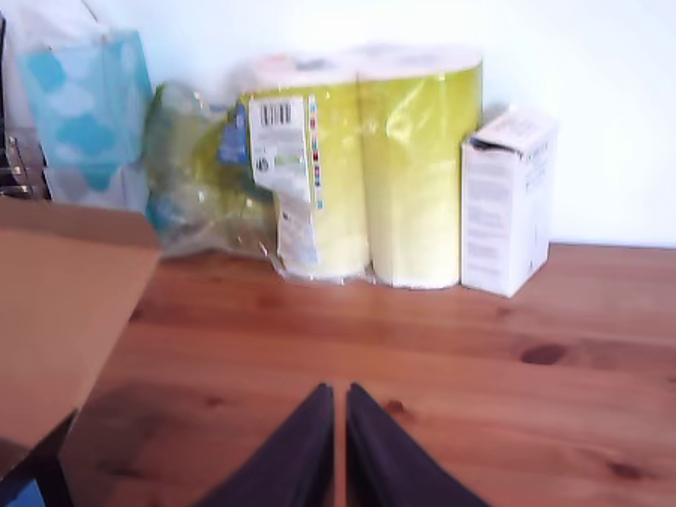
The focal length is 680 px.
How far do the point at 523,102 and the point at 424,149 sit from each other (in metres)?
0.15

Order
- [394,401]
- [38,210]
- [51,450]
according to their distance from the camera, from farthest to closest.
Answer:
[394,401] > [38,210] > [51,450]

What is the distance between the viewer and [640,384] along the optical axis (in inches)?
20.71

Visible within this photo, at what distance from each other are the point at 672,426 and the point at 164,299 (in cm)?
48.7

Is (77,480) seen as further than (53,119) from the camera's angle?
No

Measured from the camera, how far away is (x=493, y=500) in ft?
1.43

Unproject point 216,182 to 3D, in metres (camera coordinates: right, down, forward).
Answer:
(-0.134, -0.079, 0.747)

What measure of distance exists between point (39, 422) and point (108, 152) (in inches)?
16.05

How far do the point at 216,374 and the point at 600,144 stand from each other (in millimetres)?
445

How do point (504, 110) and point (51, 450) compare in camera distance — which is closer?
point (51, 450)

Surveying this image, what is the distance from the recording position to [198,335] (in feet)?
2.12

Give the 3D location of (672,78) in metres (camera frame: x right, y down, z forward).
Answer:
(0.316, -0.165, 0.652)

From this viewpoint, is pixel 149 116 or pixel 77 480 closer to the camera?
pixel 77 480

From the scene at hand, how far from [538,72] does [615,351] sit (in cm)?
28.6

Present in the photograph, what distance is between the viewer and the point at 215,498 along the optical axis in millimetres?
87

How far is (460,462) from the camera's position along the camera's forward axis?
0.47 meters

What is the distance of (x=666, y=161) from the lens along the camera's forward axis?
0.69 m

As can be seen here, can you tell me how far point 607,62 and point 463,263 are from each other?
0.23 metres

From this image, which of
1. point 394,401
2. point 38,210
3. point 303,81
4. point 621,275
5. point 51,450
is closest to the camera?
point 51,450

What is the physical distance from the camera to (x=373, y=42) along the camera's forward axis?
70.8 cm

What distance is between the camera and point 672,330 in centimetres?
58.8

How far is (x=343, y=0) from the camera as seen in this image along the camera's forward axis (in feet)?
2.28

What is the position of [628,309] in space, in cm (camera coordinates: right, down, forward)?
(26.5, 5.1, 62.3)
